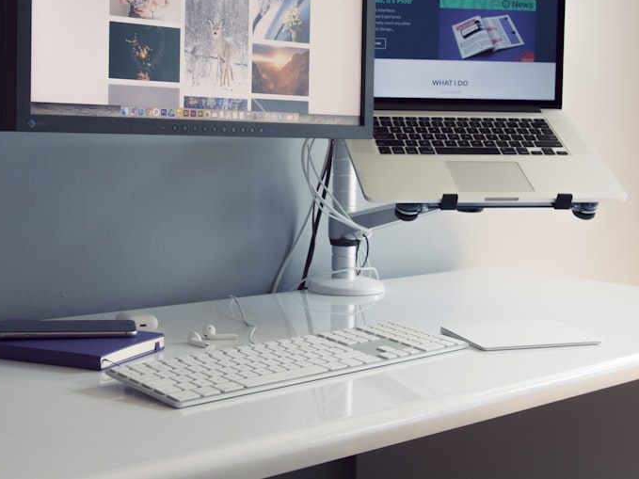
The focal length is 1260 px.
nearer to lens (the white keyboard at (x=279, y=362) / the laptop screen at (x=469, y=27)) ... white keyboard
